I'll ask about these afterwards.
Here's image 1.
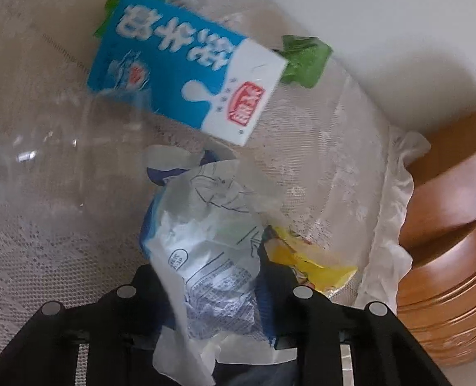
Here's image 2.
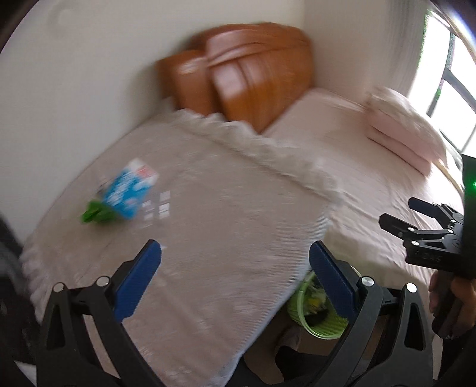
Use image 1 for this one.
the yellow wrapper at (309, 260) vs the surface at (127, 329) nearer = surface at (127, 329)
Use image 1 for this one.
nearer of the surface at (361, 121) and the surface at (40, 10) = surface at (40, 10)
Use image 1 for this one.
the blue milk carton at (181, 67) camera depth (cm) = 12.6
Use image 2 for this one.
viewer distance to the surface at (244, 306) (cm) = 23.2
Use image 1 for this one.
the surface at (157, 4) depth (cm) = 10.5
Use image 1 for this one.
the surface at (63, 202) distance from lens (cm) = 12.2
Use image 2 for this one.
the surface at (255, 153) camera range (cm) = 40.7
